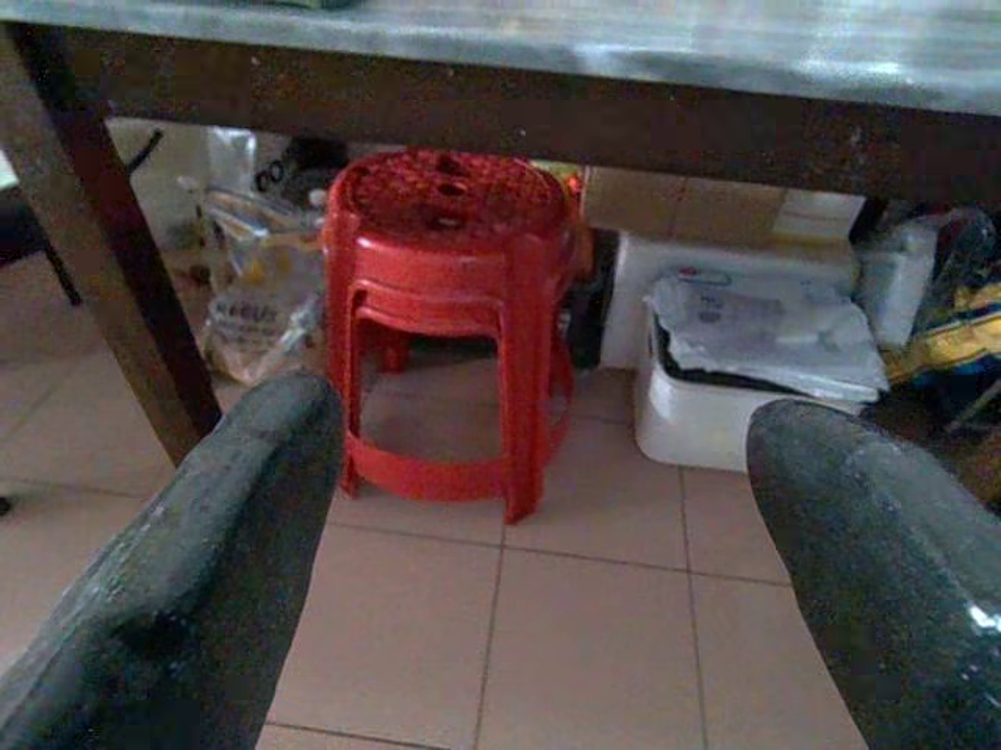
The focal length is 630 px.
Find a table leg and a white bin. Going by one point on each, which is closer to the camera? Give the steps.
Table leg: at (53, 133), depth ~ 54.0 cm
White bin: at (690, 422), depth ~ 101.0 cm
Comparison: 54.0 < 101.0
Answer: table leg
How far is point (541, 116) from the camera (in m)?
0.458
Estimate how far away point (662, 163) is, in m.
0.488
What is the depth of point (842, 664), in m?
0.077
